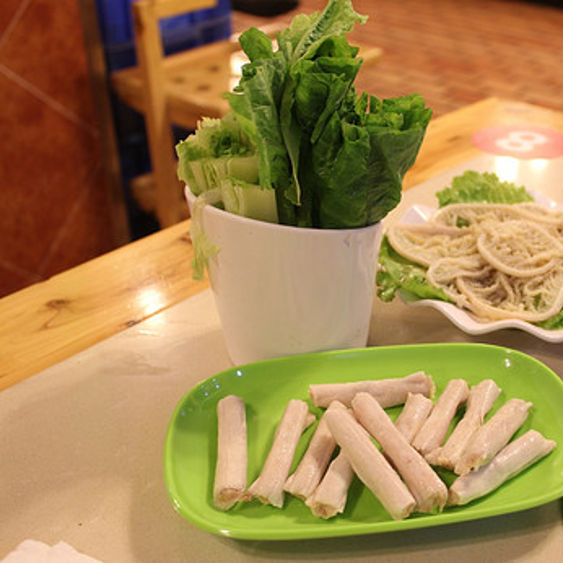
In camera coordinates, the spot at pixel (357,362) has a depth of 75.5 cm.
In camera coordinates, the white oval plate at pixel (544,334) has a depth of 77.7 cm.
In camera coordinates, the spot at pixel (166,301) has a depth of 85.3 cm.
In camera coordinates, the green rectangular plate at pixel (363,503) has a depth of 66.2 cm.
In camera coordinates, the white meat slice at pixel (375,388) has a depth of 72.3 cm.
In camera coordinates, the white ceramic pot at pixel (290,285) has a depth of 72.2 cm.
